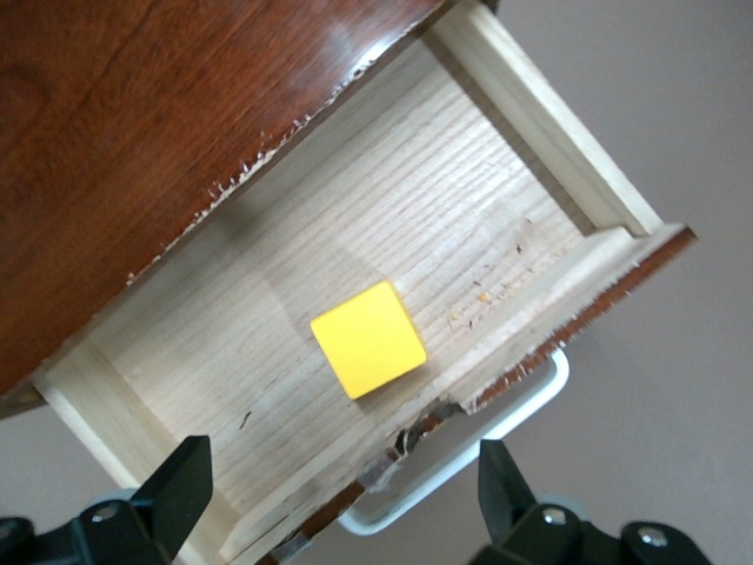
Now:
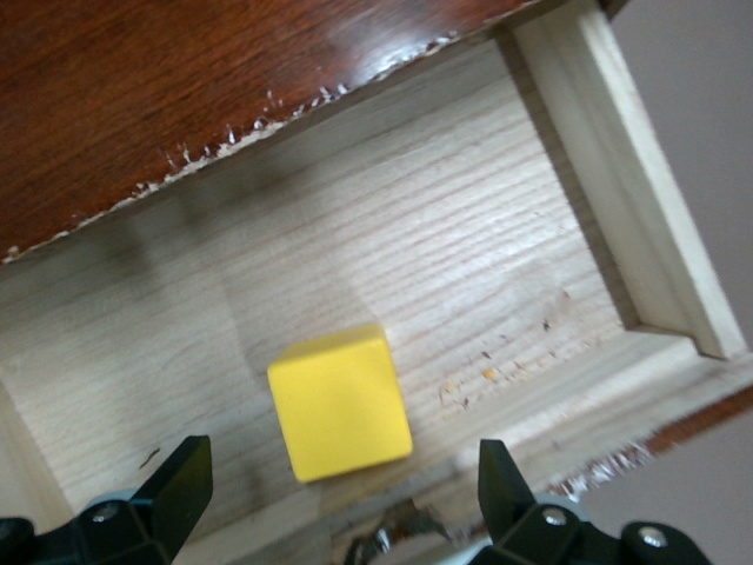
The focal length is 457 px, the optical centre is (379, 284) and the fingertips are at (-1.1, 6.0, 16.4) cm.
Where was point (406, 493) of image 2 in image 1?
[433, 395]
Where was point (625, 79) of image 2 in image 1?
[514, 48]
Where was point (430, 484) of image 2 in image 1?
[449, 384]
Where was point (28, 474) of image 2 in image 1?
[166, 447]
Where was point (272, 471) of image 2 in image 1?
[336, 410]
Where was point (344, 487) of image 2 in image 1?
[390, 404]
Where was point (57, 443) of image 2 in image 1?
[178, 423]
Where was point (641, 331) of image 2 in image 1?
[595, 234]
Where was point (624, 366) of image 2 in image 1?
[577, 261]
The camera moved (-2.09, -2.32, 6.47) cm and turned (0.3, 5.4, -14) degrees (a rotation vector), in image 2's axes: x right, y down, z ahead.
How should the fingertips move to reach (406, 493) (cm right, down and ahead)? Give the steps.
Same point in image 1: (433, 395)
Lens distortion: small
Corrected for the turn = (433, 395) rotated by (-0.3, -5.4, 14) degrees = (362, 402)
Parallax in y = 402 - 493 = -91 px
Pixels from centre = 402 - 284 = 118 px
Depth = (focal length × move down - pixels from centre × move ahead) / parallax = (457 × (-2.32) - 118 × 6.47) / (-91) = (-1060.24 - 763.46) / (-91) = -1823.7 / (-91) = 20.0 cm
Right of the camera = (x - centre x) × depth / focal length = (406 - 379) × 20.0 / 457 = 1.2 cm
Down from the camera = (y - centre y) × depth / focal length = (493 - 284) × 20.0 / 457 = 9.1 cm
From the fingertips = (right, down, depth) - fingertips = (1.2, 9.1, 20.0) - (-1.1, 6.0, 16.4) = (2.3, 3.1, 3.6) cm
Between the fingers? no
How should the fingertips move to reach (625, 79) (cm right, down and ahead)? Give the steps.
Same point in image 1: (514, 48)
Lens distortion: small
Corrected for the turn = (514, 48) rotated by (-0.3, -5.4, 14) degrees = (519, 91)
Parallax in x = 519 - 625 = -106 px
Pixels from centre = 519 - 379 = 140 px
Depth = (focal length × move right - pixels from centre × move ahead) / parallax = (457 × (-2.09) - 140 × 6.47) / (-106) = (-955.13 - 905.8) / (-106) = -1860.93 / (-106) = 17.6 cm
Right of the camera ≈ 9.6 cm
Down from the camera ≈ -8.0 cm
From the fingertips = (right, down, depth) - fingertips = (9.6, -8.0, 17.6) - (-1.1, 6.0, 16.4) = (10.7, -14.0, 1.2) cm
Between the fingers? no
